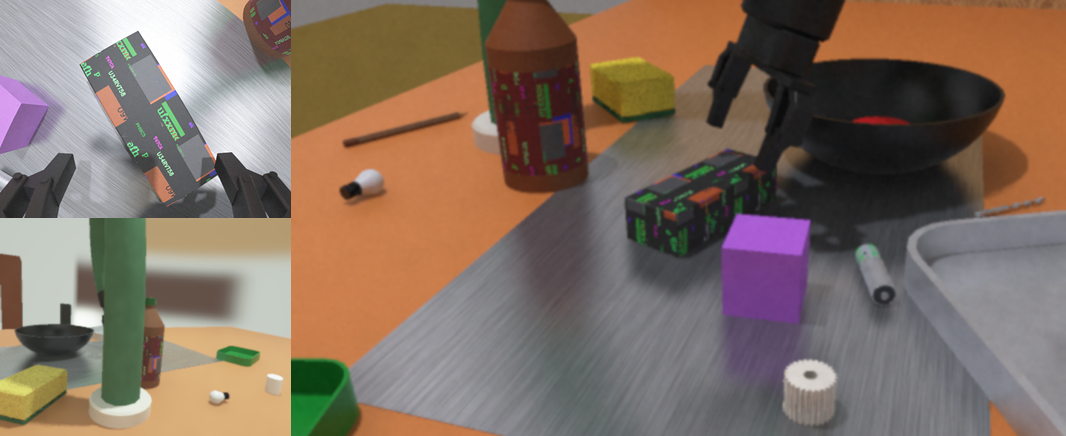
Q: which is nearer, pixel (x=232, y=21) or the cube @ (x=4, y=113)
A: The cube @ (x=4, y=113).
Q: which is nearer, pixel (x=240, y=76) or the box @ (x=150, y=118)
A: The box @ (x=150, y=118).
Q: which is nearer, pixel (x=197, y=130) or pixel (x=36, y=91)
A: Pixel (x=197, y=130).
Q: Is pixel (x=67, y=32) in excess of 12 centimeters from the lens?
A: yes
Q: For the log: distance between the cube @ (x=4, y=113) and the box @ (x=150, y=118)? Round it.
A: My estimate is 10 centimeters.
Q: From this vantage point, how far off is pixel (x=67, y=24)? Round it.
A: 16 centimeters.
